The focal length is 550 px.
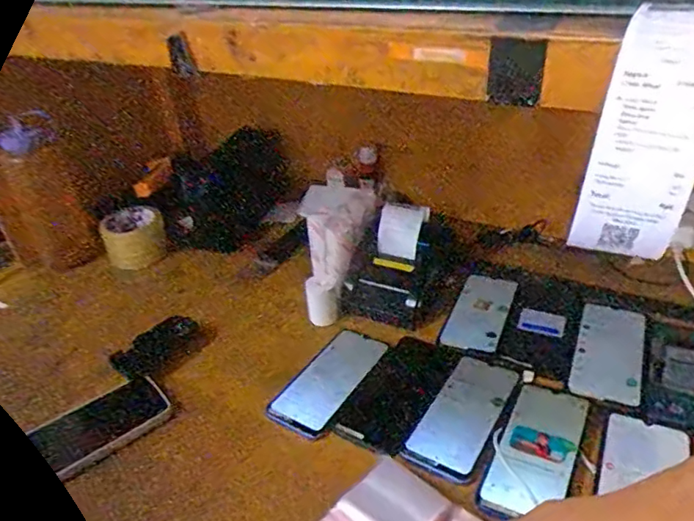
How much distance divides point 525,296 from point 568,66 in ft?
1.424

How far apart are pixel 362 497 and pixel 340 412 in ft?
0.358

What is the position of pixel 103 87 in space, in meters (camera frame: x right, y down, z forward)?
(-0.258, -0.183, 0.583)

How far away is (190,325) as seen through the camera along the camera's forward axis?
0.734 m

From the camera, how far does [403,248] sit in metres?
0.750

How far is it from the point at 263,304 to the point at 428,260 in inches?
9.34

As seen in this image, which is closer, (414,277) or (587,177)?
(587,177)

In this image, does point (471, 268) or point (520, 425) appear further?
point (471, 268)

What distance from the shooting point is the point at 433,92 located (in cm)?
41.1

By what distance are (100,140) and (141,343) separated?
0.264m

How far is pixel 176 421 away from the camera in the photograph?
1.994 ft

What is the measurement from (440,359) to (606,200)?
36.5cm

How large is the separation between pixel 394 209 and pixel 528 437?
34.5 cm

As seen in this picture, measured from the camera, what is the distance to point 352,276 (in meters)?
0.740

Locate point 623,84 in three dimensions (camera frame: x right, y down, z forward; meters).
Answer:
(0.160, -0.102, 0.318)

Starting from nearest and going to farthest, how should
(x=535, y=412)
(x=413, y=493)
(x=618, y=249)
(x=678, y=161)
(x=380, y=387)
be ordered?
(x=678, y=161)
(x=618, y=249)
(x=413, y=493)
(x=535, y=412)
(x=380, y=387)

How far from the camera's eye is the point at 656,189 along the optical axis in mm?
319

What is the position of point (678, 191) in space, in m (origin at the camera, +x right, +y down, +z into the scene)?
(0.191, -0.040, 0.316)

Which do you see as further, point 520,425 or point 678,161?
point 520,425

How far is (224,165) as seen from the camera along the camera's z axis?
81.0 centimetres

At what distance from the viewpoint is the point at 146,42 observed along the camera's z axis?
1.584 feet

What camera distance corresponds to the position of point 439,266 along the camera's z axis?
29.43 inches

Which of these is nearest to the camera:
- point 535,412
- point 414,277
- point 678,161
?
point 678,161
